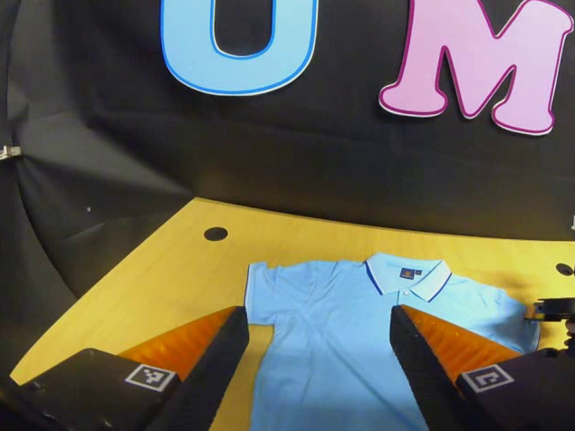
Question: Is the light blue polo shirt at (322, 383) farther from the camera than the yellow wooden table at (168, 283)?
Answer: No.

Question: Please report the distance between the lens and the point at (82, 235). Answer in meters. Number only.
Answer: 0.639

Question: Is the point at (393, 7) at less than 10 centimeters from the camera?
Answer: No.

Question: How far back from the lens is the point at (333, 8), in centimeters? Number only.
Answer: 33.0

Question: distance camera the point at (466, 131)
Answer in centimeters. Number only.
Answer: 41.5

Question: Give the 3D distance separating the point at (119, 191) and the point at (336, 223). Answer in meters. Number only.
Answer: 0.562

